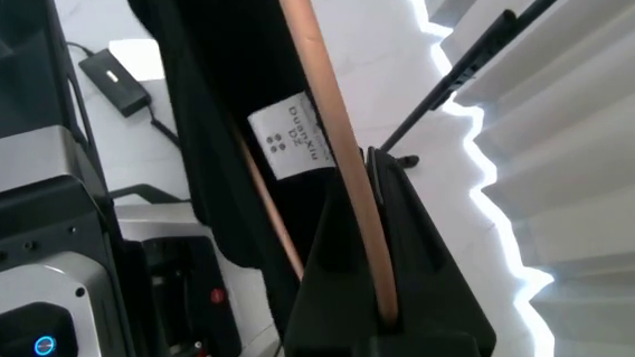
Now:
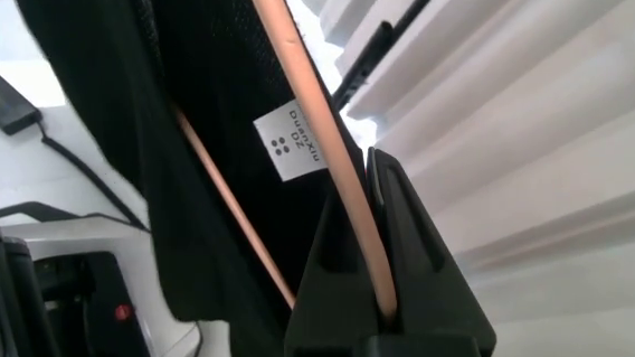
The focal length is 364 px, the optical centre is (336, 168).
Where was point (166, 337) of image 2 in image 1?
[254, 322]
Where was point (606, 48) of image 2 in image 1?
out of view
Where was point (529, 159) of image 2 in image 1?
out of view
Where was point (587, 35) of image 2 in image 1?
out of view
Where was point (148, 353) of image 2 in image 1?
[238, 335]
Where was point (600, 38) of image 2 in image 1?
out of view
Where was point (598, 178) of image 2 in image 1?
out of view
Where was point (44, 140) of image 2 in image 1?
[152, 122]
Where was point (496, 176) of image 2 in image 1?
[620, 186]
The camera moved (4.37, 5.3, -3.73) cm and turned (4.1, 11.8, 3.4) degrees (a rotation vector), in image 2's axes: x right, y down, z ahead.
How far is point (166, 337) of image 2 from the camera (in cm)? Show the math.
Same point in image 1: (254, 322)
Lens distortion: small
Corrected for the turn = (254, 322) rotated by (-4.1, -11.8, -3.4) degrees = (177, 374)
Parallax in y = 374 - 337 = 37 px
Pixels from centre = 374 - 168 = 206 px
Depth = (focal length * move down - pixels from centre * move ahead) / parallax = (364 * 5.3 - 206 * (-3.73)) / 37 = (1929.2 - (-768.38)) / 37 = 2697.58 / 37 = 72.9 cm
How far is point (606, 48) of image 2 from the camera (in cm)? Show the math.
Same point in image 1: out of view, so can't triangulate
Estimated depth: about 73.9 cm
